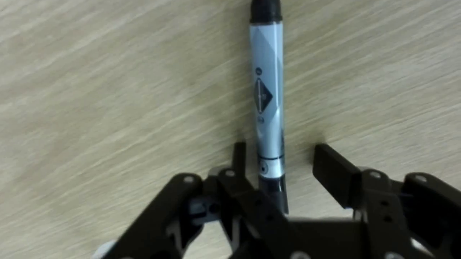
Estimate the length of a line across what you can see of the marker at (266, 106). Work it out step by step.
True size ≈ 1.5 cm
Opposite edges: (255, 107), (282, 106)
Size in the image = √((282 - 255)² + (107 - 106)²) = 27 px
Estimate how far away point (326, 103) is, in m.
0.15
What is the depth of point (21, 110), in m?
0.16
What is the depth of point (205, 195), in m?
0.12
